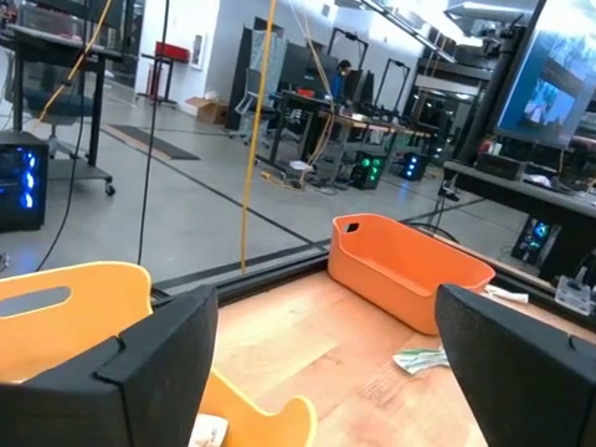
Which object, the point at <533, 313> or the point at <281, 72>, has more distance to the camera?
The point at <281, 72> is farther.
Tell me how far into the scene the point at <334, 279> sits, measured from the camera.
The depth is 22 inches.
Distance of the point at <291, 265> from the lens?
21 inches from the camera.
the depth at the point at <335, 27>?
Its depth is about 172 inches.
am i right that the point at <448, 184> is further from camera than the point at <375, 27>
no
